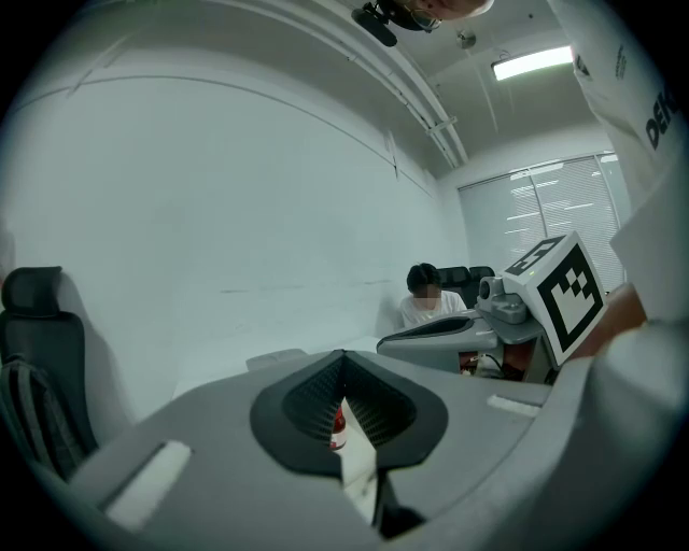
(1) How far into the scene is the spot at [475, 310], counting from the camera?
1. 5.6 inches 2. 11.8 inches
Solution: 1
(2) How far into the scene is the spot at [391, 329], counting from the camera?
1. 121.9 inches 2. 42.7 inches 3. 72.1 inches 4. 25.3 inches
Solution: 2
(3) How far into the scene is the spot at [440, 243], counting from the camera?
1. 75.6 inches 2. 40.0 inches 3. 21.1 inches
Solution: 1
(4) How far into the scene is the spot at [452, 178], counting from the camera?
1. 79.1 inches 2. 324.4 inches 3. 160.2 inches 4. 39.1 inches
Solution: 1
